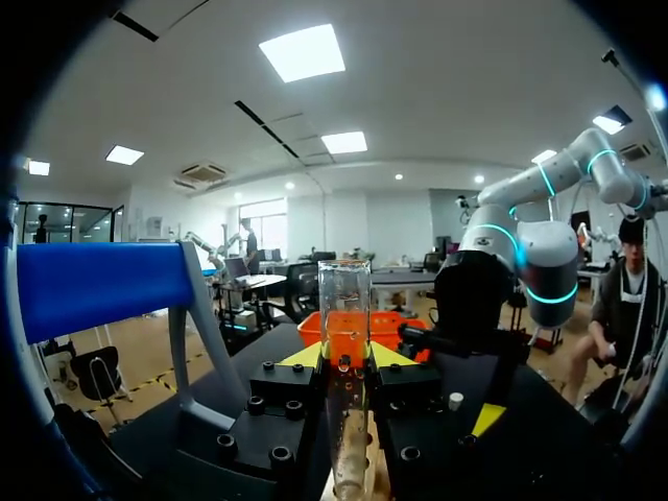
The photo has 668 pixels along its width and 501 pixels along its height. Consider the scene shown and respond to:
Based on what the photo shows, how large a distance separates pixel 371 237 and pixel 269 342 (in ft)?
15.786

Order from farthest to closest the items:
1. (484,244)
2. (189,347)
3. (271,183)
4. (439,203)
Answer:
(439,203)
(271,183)
(189,347)
(484,244)

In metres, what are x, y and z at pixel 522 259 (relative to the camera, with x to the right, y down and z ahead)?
(0.264, -0.004, 0.254)

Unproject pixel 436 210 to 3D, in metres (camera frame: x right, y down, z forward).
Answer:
(2.258, -1.271, 5.062)

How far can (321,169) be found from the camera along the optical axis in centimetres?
380.7

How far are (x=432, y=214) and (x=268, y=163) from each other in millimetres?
3882

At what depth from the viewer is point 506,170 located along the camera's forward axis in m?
3.277

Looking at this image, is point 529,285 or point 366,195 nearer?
point 529,285

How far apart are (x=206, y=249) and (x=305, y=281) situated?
137.7 cm

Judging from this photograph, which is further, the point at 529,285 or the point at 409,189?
the point at 409,189

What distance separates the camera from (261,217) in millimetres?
5547

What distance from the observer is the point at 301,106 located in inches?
79.57

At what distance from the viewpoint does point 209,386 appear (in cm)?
32.1

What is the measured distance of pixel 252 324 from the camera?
2.415 m

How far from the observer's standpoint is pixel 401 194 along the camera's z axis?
5143 millimetres

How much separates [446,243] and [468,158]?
225.6 centimetres

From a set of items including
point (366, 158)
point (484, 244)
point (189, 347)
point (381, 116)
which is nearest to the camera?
point (484, 244)

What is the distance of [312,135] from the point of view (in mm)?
2715

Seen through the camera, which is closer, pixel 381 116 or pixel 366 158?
pixel 381 116

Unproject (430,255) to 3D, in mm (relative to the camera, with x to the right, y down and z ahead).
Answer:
(1835, -141, 4546)

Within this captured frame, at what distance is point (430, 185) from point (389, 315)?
498.9 cm

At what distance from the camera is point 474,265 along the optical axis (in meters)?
0.171

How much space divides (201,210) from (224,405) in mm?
5763
